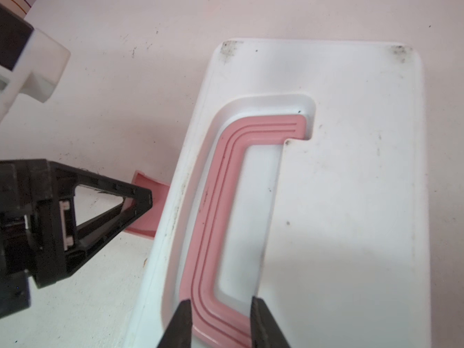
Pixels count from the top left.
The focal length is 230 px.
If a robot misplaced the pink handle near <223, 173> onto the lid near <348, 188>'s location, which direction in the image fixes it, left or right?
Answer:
Left.
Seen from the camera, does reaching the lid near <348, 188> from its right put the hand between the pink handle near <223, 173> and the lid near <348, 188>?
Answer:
No.
